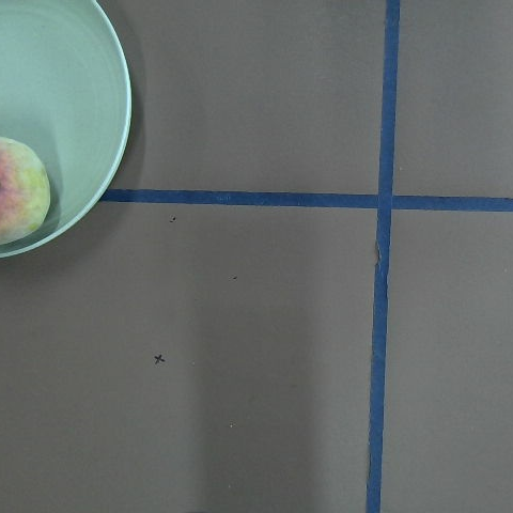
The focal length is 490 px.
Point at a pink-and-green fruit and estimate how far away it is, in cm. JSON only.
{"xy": [11, 189], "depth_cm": 32.4}
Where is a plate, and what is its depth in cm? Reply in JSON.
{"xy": [51, 86], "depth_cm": 38.0}
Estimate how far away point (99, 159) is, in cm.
36.7
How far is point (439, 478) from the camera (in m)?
0.360
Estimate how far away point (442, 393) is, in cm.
36.0
